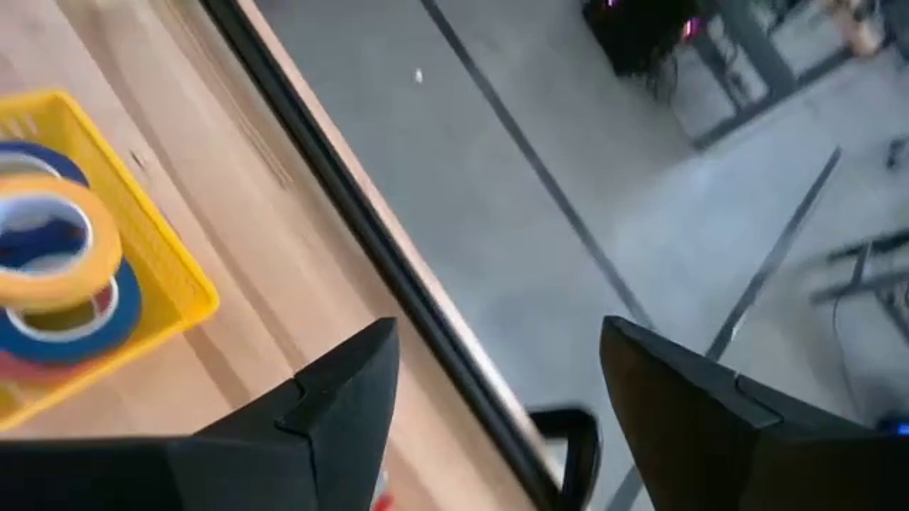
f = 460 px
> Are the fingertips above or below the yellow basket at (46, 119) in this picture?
In the picture, the fingertips are below the yellow basket at (46, 119).
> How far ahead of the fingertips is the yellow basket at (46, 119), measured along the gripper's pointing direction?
Looks like 6.7 in.
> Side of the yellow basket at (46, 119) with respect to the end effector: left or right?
Going by the photo, left.
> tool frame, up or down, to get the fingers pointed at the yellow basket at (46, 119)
It's up in the gripper's frame.
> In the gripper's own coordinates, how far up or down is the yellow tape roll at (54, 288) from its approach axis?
It's 1.2 in down.
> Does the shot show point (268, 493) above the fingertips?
No.
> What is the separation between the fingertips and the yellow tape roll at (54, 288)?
That's about 8.6 in.
